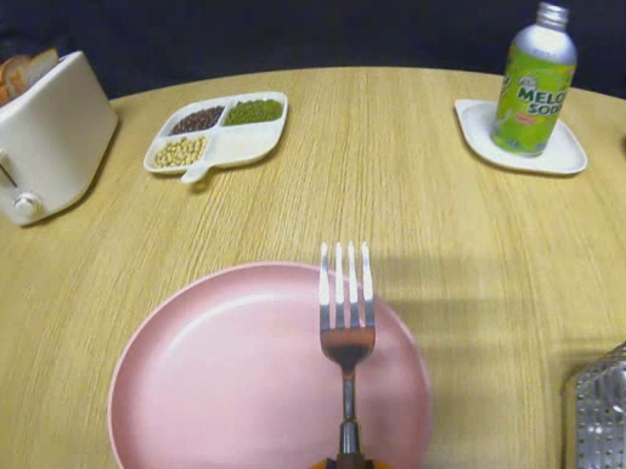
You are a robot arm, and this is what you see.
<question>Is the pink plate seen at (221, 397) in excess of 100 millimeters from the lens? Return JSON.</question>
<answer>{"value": true}</answer>
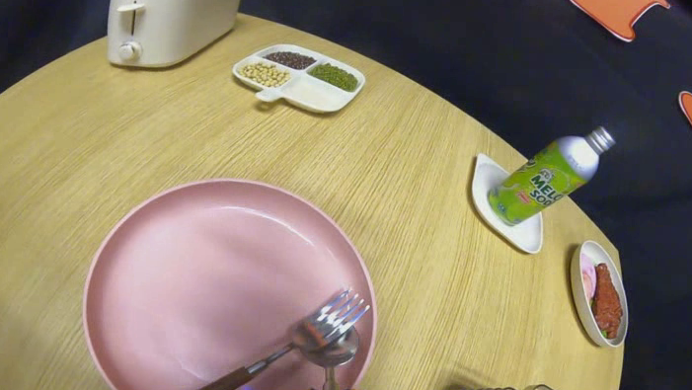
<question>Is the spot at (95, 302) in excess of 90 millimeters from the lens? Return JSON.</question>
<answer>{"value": true}</answer>
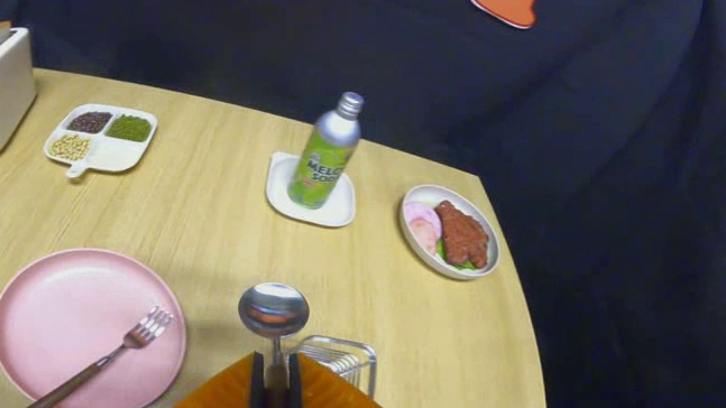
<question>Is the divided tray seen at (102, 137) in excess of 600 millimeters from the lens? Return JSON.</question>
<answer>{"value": false}</answer>
